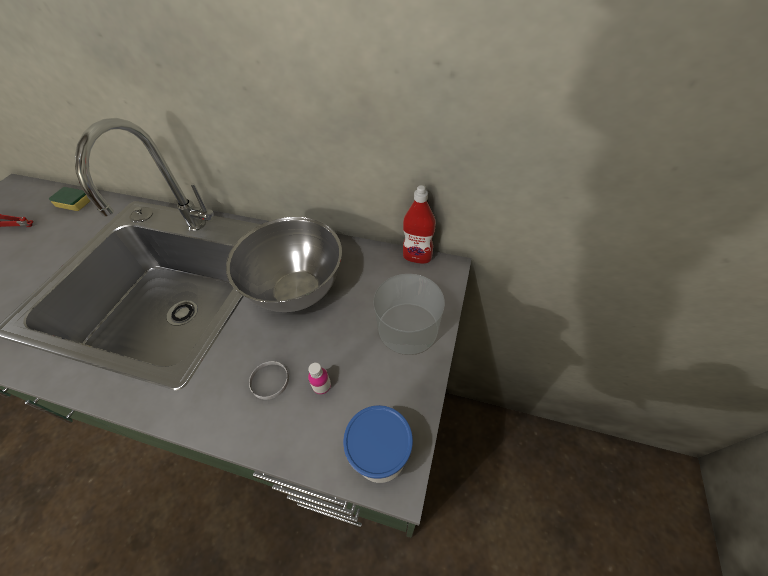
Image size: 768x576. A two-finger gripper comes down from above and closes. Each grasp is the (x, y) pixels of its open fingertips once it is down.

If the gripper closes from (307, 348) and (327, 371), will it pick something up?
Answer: No

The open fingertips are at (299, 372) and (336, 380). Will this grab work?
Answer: Yes

